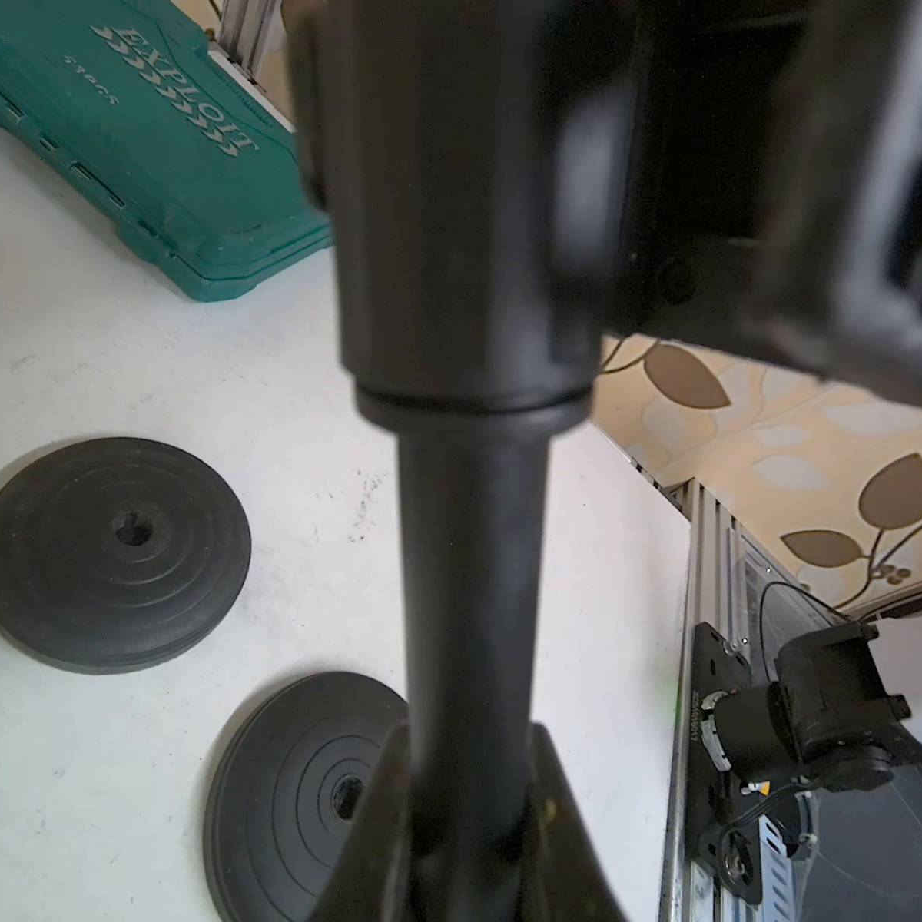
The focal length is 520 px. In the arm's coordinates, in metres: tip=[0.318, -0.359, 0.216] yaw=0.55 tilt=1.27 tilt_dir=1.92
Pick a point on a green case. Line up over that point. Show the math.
Green case: pixel (98, 78)
Spot straight below the gripper: (221, 864)
Error right in the picture ≈ -0.209 m
Error up in the picture ≈ 0.367 m
Picture right, in the arm's axes = (cos(yaw), sin(yaw)) = (cos(0.55), sin(0.55)) = (0.853, 0.523)
Picture up, in the arm's axes = (-sin(yaw), cos(yaw)) = (-0.523, 0.853)
Move = error right × picture right + error up × picture up = -0.209 × (0.853, 0.523) + 0.367 × (-0.523, 0.853) = (-0.370, 0.204) m
Goal = tip + move = (0.318, -0.359) + (-0.370, 0.204) = (-0.052, -0.155) m
Length of the move = √((-0.370)² + 0.204²) = 0.423 m
Already lined up (within 0.02 m)? 0.423 ≥ 0.02, so no
